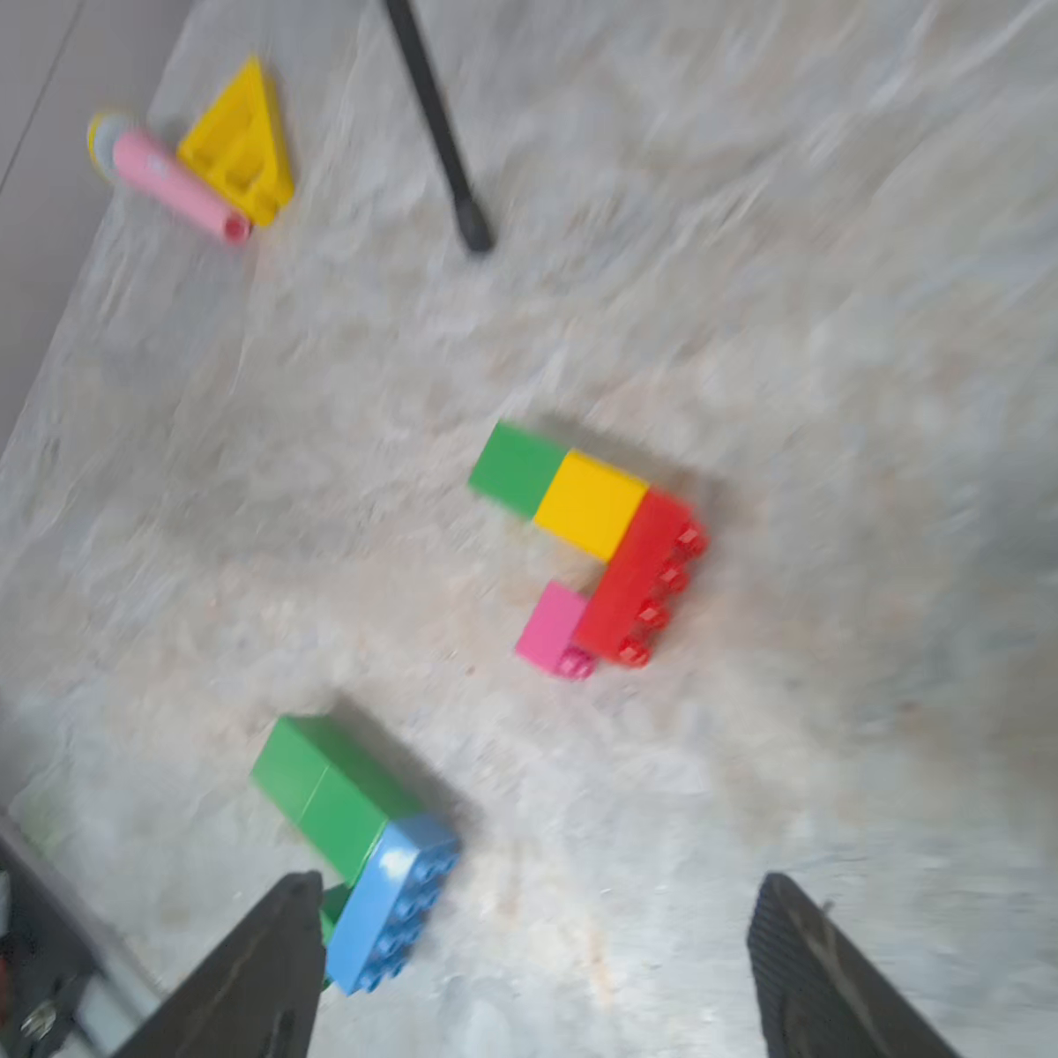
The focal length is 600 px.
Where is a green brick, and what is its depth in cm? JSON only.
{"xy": [517, 465], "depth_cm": 26.0}
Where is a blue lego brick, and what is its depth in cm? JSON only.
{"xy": [394, 894], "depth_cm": 24.3}
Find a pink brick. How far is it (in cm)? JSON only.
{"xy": [547, 648], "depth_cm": 23.8}
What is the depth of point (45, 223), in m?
0.569
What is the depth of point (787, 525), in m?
0.241
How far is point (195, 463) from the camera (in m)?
0.407
